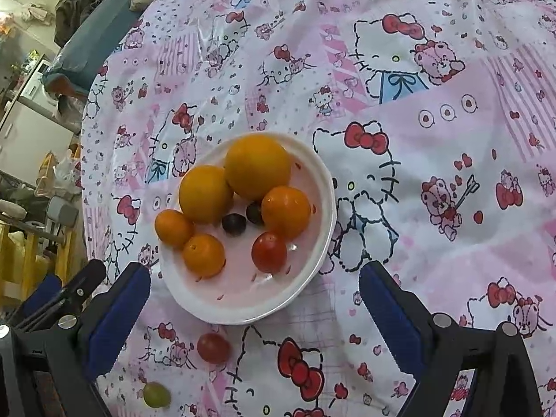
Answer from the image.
[request] If this photo were rotated 180 degrees, which would then sit nearer the top edge, the red cherry tomato at pixel (268, 252) or the green grape at pixel (156, 395)?
[reply] the green grape
[request] Suppose you trimmed away the right half of the picture. Would most of the cloth at pixel (464, 93) remain?
[reply] no
[request] Trimming one side off the image so that the part of the cloth at pixel (464, 93) is cut out, which side goes, the right or left?
[reply] right
